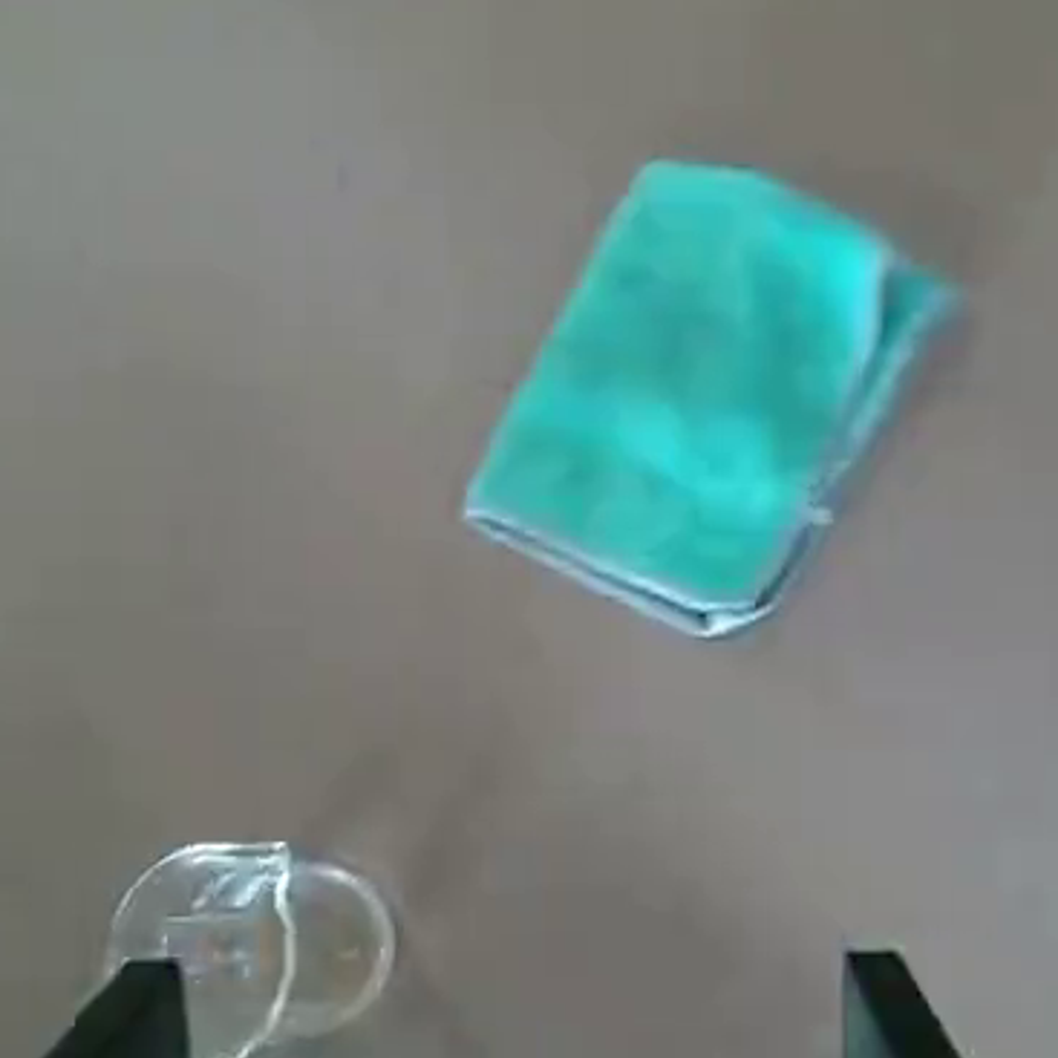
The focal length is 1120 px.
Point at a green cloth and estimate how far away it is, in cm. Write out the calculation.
Position in the image: (733, 347)
Opposite edges: (603, 588), (813, 201)
Span in the image = √((813 − 603)² + (588 − 201)²) = 440 px
True span ≈ 14.7 cm
Distance from the camera = focal length × true span ÷ span in the image = 1120 × 14.7 ÷ 440 = 37.4 cm
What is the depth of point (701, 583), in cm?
35.9
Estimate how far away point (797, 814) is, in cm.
34.0
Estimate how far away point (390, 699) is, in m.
0.385
